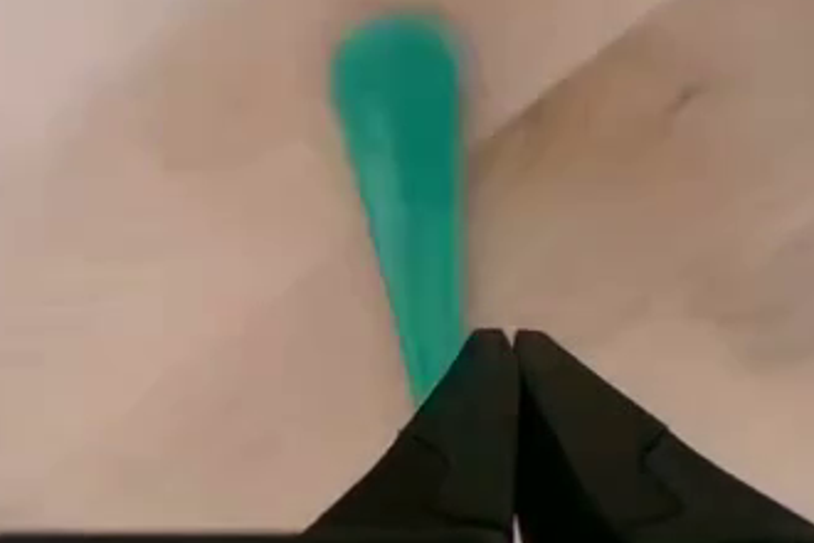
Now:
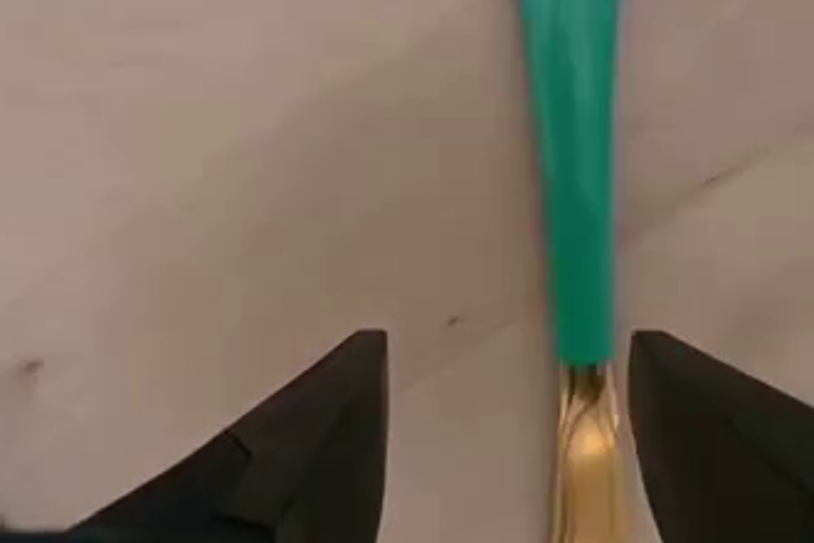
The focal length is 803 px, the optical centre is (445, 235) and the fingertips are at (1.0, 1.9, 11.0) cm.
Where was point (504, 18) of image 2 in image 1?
[365, 258]
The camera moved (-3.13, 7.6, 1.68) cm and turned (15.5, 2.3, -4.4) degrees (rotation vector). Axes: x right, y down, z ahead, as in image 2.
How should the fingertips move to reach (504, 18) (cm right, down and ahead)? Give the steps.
In image 1: (365, 258)
Lens distortion: small
Without the rotation = (365, 258) rotated by (-15.5, -2.3, 4.4) degrees = (318, 475)
Parallax in y = 475 - 18 = 457 px
Pixels from centre = 475 - 235 = 240 px
Depth = (focal length · move down - pixels from centre · move ahead) / parallax = (803 · 7.6 - 240 · 1.68) / 457 = (6102.8 - 403.2) / 457 = 5699.6 / 457 = 12.5 cm
Right of the camera = (x - centre x) · depth / focal length = (504 - 445) · 12.5 / 803 = 0.9 cm
Down from the camera = (y - centre y) · depth / focal length = (18 - 235) · 12.5 / 803 = -3.4 cm
From the fingertips = (right, down, depth) - fingertips = (0.9, -3.4, 12.5) - (1.0, 1.9, 11.0) = (-0.1, -5.3, 1.5) cm
Between the fingers? no
